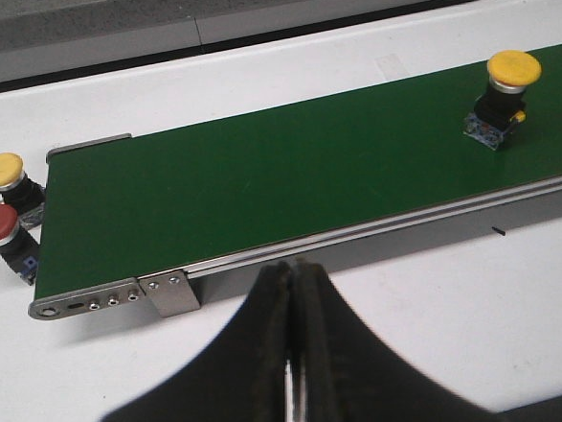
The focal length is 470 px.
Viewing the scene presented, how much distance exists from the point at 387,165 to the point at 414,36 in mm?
294

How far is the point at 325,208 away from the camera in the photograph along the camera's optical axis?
14.78 inches

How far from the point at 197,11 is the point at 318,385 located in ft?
1.881

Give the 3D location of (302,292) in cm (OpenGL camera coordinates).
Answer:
(0.5, -1.7, -10.2)

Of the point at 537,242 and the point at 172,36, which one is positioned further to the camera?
the point at 172,36

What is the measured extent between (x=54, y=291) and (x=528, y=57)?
393 millimetres

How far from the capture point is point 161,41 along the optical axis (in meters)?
0.598

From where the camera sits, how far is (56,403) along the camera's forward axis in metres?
0.378

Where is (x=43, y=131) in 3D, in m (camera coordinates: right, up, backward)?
(-0.277, 0.093, -0.554)

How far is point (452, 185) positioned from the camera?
377 mm

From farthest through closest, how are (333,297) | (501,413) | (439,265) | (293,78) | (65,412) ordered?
(293,78) > (439,265) > (65,412) > (501,413) > (333,297)

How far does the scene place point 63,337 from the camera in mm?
408

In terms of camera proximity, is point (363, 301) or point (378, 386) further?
point (363, 301)

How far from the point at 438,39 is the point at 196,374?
0.619 meters

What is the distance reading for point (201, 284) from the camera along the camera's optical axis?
16.73 inches

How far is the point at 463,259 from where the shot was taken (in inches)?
16.44

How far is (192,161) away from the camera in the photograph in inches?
16.44

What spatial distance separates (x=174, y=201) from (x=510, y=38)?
1.561ft

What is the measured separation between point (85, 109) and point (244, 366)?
567 mm

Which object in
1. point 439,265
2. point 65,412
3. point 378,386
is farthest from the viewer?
point 439,265

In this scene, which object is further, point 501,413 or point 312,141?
point 312,141

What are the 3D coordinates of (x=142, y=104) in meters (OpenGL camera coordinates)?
(-0.168, 0.130, -0.570)

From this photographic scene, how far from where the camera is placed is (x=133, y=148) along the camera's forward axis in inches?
17.03
